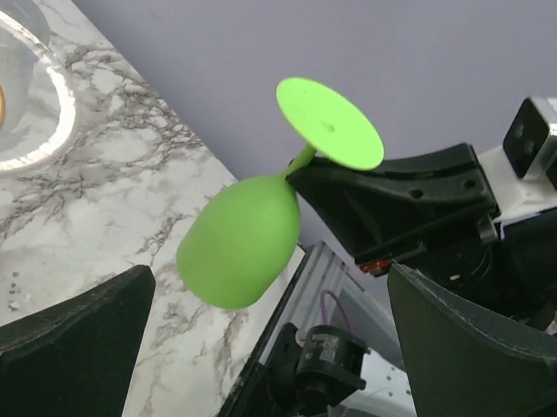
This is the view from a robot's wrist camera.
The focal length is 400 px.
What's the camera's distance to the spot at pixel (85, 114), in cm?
Roughly 56.3 cm.
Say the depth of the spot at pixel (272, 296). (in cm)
Depth: 62.8 cm.
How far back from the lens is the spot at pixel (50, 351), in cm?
8.5 cm from the camera.
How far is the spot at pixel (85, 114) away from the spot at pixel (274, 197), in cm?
They're about 41.9 cm apart.
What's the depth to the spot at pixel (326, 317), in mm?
Looks like 681 mm.
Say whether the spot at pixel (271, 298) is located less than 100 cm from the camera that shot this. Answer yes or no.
Yes
